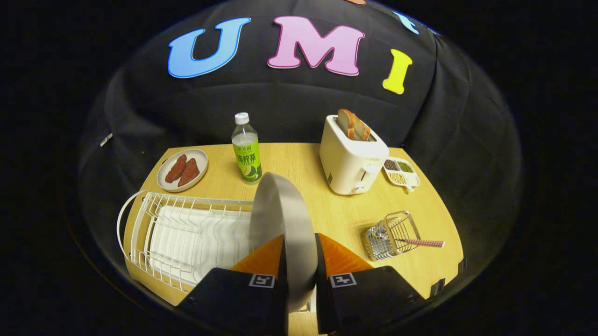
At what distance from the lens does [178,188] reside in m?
0.320

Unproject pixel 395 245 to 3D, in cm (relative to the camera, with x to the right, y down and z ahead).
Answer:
(16.5, 14.6, 20.8)

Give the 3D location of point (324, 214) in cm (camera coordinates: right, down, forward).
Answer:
(5.1, 11.0, 35.0)

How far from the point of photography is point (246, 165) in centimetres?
34.1

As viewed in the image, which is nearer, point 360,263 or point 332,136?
point 360,263

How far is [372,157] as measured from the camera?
298mm

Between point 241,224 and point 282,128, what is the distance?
442 millimetres

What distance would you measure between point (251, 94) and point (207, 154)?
0.942 ft

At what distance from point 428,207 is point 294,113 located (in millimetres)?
628

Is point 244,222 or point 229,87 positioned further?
point 229,87

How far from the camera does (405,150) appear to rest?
0.881 m

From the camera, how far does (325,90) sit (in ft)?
1.620

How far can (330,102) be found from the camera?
1.770 ft

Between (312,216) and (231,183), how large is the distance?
0.239 meters

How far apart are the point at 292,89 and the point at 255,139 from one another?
0.305 m

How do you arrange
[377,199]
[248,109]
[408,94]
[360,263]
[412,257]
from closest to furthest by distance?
[360,263] → [412,257] → [377,199] → [248,109] → [408,94]

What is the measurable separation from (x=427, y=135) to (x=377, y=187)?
27.31 inches

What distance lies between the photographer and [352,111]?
591 millimetres

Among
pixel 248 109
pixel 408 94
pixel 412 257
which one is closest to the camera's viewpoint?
pixel 412 257

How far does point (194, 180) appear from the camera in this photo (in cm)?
34.9

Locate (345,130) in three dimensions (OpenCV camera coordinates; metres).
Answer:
(0.103, -0.123, 0.352)

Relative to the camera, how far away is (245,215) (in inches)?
12.47

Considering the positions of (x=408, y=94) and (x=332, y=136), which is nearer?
(x=332, y=136)
